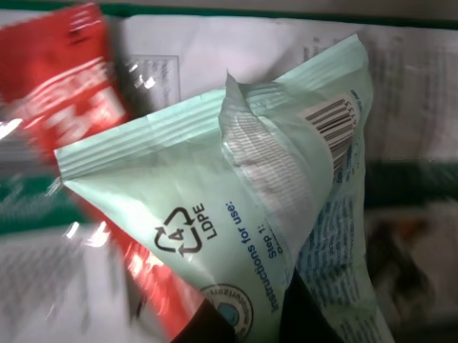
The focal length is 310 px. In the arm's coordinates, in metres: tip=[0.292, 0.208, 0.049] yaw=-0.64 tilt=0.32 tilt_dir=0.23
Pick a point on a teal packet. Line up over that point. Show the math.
Teal packet: at (207, 175)
Where the gripper would land: (249, 281)
Gap right in the picture ≈ -0.012 m
Gap up in the picture ≈ 0.033 m
Picture right, in the arm's axes = (cos(yaw), sin(yaw)) = (cos(-0.64), sin(-0.64)) = (0.802, -0.597)
Picture up, in the arm's axes = (-sin(yaw), cos(yaw)) = (0.597, 0.802)
Move = gap right * picture right + gap up * picture up = -0.012 * (0.802, -0.597) + 0.033 * (0.597, 0.802) = (0.010, 0.034) m
New position = tip + move = (0.292, 0.208) + (0.010, 0.034) = (0.302, 0.242) m
Length of the move = sqrt(0.010^2 + 0.034^2) = 0.035 m
Already lined up (within 0.02 m)? 0.035 >= 0.02, so no
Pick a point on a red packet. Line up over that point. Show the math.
Red packet: at (42, 57)
Where the gripper would land: (249, 281)
Gap right in the picture ≈ -0.059 m
Gap up in the picture ≈ 0.066 m
Picture right, in the arm's axes = (cos(yaw), sin(yaw)) = (cos(-0.64), sin(-0.64)) = (0.802, -0.597)
Picture up, in the arm's axes = (-sin(yaw), cos(yaw)) = (0.597, 0.802)
Move = gap right * picture right + gap up * picture up = -0.059 * (0.802, -0.597) + 0.066 * (0.597, 0.802) = (-0.008, 0.088) m
New position = tip + move = (0.292, 0.208) + (-0.008, 0.088) = (0.284, 0.296) m
Length of the move = sqrt((-0.008)^2 + 0.088^2) = 0.088 m
Already lined up (within 0.02 m)? 0.088 >= 0.02, so no
